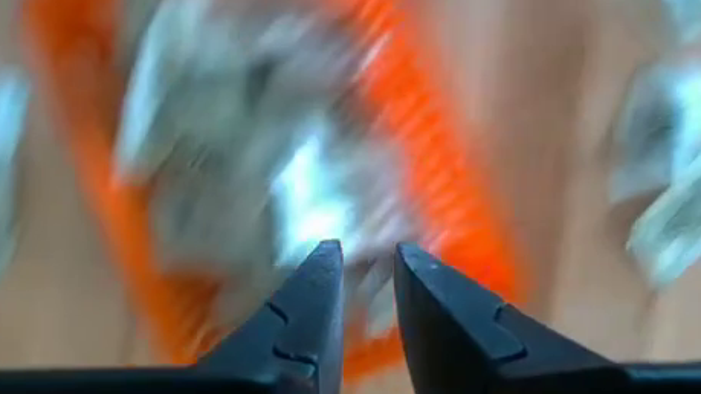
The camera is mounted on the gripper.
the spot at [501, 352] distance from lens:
63 mm
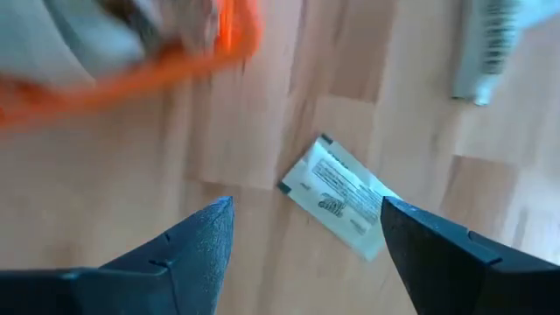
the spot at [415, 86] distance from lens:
140 mm
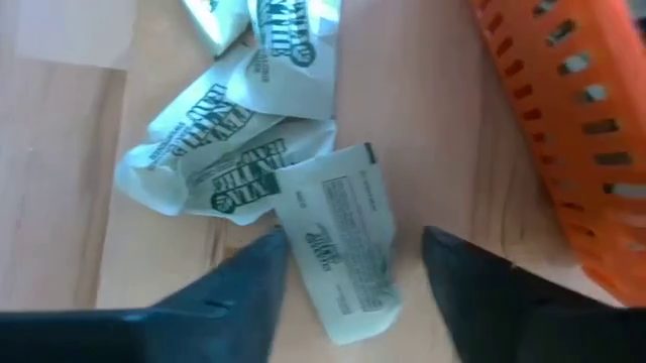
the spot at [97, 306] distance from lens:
110 mm
